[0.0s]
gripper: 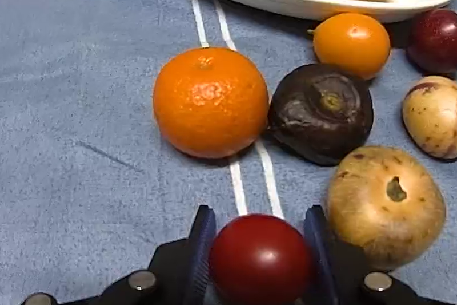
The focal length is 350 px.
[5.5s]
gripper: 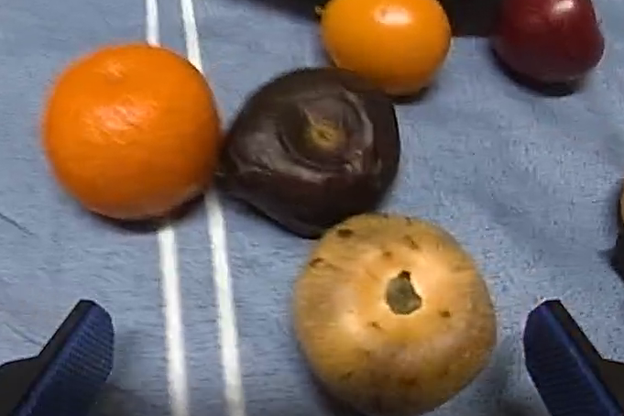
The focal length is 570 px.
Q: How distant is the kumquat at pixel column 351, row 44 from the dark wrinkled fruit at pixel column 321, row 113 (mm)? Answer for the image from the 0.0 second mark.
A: 46
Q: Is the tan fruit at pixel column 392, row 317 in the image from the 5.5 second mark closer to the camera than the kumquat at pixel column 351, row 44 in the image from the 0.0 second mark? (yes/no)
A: yes
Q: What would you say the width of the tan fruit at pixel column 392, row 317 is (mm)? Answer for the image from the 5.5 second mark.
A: 42
